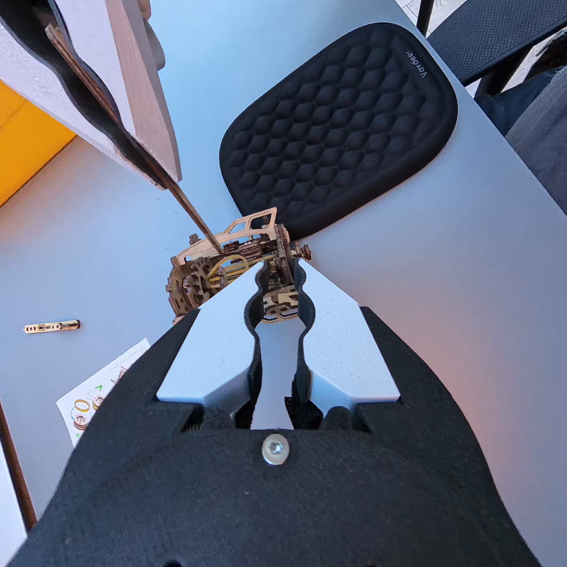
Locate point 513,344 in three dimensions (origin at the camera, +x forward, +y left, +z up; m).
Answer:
(0.168, -0.163, -0.043)

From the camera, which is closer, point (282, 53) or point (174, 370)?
point (174, 370)

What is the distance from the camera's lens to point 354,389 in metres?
0.07

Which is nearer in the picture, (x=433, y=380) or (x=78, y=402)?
(x=433, y=380)

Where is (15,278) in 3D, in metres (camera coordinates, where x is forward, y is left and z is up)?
(0.294, 0.332, 0.006)

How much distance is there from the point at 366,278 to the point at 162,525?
183 millimetres

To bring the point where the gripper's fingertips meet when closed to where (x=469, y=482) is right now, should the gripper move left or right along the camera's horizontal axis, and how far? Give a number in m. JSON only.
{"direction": "right", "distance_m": 0.038}

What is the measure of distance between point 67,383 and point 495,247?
0.43 meters

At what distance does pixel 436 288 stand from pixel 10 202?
1.606ft

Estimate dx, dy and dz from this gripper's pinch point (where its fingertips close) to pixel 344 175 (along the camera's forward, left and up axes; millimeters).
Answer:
(31, -48, 69)

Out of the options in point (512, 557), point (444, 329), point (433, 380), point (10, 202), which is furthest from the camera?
point (10, 202)

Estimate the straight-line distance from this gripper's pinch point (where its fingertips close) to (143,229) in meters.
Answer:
0.18

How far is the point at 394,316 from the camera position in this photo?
188 millimetres

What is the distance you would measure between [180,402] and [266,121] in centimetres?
21.9

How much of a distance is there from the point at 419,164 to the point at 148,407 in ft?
0.71

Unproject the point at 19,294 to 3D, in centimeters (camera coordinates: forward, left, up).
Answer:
(29.1, 32.4, -1.4)

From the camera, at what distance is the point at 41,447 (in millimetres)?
272

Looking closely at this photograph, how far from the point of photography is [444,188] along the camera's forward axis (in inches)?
7.20

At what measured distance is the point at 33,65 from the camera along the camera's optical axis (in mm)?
86

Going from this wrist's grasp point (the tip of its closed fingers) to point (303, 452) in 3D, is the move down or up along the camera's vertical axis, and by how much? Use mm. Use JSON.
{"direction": "down", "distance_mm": 50}

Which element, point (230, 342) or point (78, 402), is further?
point (78, 402)

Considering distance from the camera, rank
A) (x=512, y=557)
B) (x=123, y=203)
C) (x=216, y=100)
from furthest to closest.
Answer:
(x=123, y=203) > (x=216, y=100) > (x=512, y=557)

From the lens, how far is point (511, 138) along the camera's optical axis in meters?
0.25

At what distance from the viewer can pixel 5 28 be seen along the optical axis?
80 mm

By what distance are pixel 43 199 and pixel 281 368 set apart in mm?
347

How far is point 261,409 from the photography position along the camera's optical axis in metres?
0.21

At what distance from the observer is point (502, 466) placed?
16.6cm
